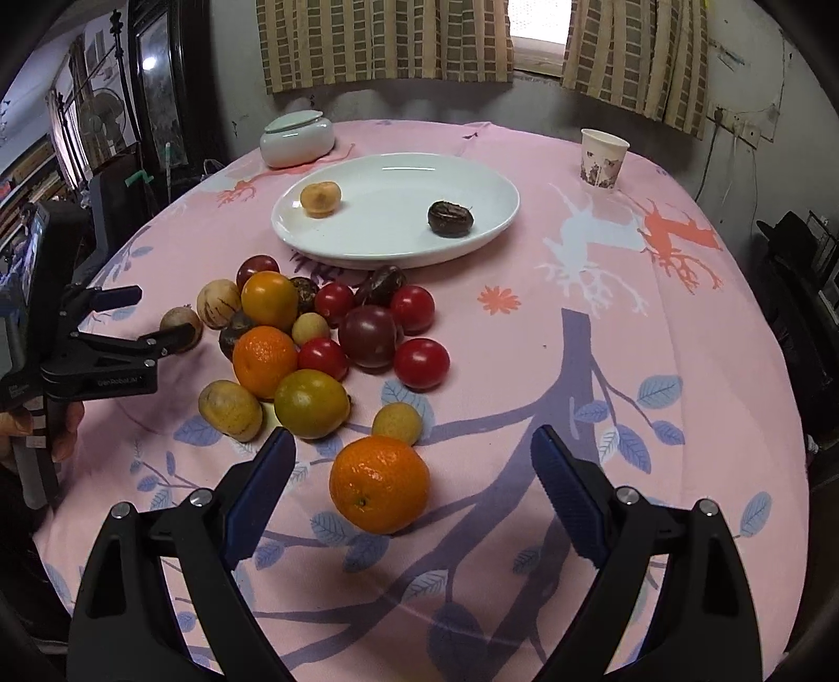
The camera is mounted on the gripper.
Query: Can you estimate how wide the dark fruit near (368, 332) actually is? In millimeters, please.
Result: 36 millimeters.
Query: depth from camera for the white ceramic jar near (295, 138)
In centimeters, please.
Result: 43.5 centimeters.
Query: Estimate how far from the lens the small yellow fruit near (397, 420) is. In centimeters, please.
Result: 16.2 centimeters.
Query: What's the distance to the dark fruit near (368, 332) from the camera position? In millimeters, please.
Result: 187 millimeters.
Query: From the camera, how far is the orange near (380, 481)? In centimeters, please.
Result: 12.4 centimeters.
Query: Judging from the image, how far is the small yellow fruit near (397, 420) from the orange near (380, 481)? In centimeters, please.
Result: 4.2 centimeters.
